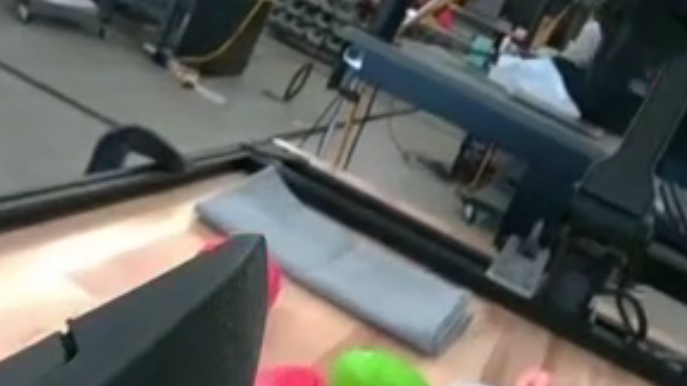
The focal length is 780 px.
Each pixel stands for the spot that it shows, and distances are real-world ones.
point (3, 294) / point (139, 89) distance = 9.1 feet
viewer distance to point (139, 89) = 10.1 feet
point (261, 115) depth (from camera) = 10.8 feet
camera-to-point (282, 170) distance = 2.2 feet
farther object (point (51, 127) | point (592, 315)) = point (51, 127)
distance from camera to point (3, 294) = 1.3 feet
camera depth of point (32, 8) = 11.2 feet
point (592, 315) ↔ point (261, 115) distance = 9.1 feet
